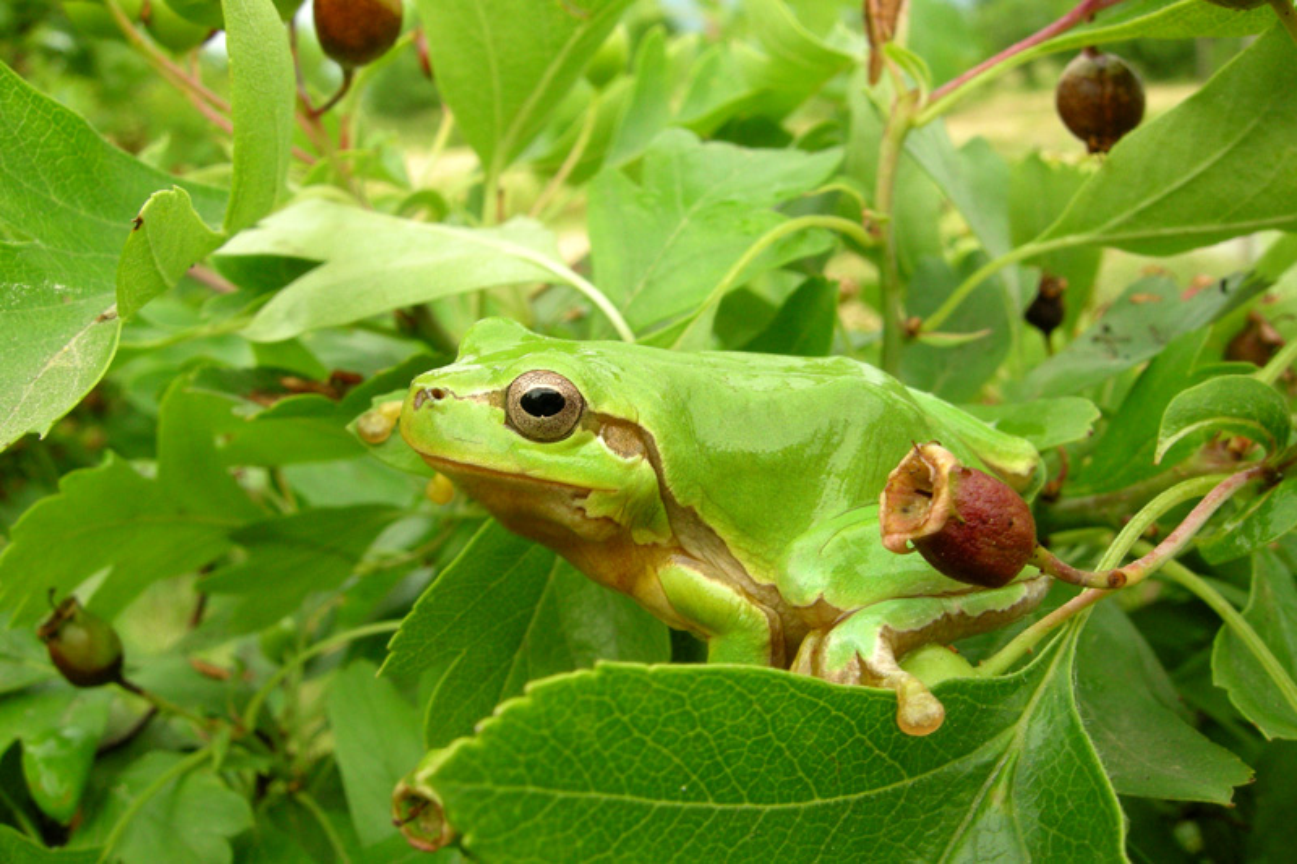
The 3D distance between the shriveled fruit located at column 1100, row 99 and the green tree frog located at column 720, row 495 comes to 5.6 cm.
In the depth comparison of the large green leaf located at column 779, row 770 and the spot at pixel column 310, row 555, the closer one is the large green leaf located at column 779, row 770.
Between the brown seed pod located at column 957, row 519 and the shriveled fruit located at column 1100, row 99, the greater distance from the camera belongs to the shriveled fruit.
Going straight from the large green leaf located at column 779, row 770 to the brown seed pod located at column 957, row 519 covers 1.8 cm.
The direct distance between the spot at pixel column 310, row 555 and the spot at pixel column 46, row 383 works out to 4.3 cm.
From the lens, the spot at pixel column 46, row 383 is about 10.3 cm away.
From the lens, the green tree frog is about 10.2 cm away.
